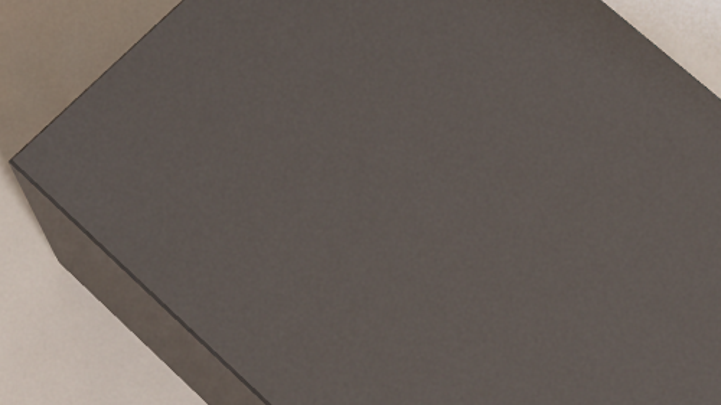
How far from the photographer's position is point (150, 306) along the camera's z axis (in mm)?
450

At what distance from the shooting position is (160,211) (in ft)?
1.459

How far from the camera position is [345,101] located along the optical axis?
0.453m

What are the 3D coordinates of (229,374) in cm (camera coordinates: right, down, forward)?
(-2.8, 3.7, 43.6)

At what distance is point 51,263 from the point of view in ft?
1.700

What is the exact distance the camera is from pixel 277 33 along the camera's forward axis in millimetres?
459

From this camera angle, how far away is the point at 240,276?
439mm

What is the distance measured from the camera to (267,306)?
437 millimetres

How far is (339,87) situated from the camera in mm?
454

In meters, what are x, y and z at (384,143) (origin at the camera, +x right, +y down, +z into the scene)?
(0.005, -0.013, 0.450)

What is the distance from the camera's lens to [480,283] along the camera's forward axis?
43.8 centimetres
